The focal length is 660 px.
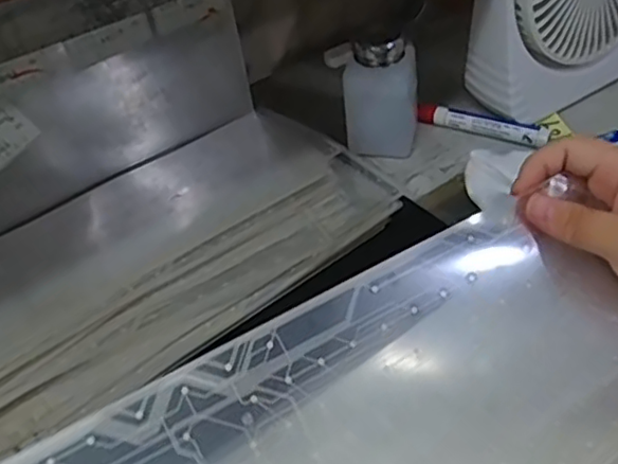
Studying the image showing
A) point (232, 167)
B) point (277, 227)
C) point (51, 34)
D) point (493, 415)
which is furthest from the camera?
point (232, 167)

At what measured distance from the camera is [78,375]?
16.20 inches

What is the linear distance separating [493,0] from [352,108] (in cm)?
13.5

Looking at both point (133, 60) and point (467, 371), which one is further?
point (133, 60)

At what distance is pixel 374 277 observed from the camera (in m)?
0.349

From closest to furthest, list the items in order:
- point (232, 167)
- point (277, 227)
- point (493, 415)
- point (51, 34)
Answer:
point (51, 34), point (493, 415), point (277, 227), point (232, 167)

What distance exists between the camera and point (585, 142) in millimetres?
352

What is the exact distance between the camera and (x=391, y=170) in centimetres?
54.2

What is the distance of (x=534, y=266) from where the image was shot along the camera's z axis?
0.366 metres

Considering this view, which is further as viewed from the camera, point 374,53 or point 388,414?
point 374,53

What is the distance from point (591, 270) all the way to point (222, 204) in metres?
0.252

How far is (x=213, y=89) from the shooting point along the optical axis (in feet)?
1.780

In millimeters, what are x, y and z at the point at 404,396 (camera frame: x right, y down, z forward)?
(49, 84, 336)

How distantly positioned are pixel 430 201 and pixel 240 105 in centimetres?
18.3

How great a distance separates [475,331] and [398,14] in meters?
0.272

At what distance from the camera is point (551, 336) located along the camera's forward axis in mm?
354

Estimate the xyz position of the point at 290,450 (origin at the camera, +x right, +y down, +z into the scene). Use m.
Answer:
(-0.009, 0.105, 0.323)

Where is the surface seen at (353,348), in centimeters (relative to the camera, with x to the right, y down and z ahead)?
(2.3, 5.9, 34.0)

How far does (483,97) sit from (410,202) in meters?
0.127

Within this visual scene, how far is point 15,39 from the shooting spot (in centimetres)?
28.2

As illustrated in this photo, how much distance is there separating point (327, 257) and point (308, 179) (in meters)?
0.067

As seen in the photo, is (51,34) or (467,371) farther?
(467,371)

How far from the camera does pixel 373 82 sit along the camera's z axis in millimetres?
520
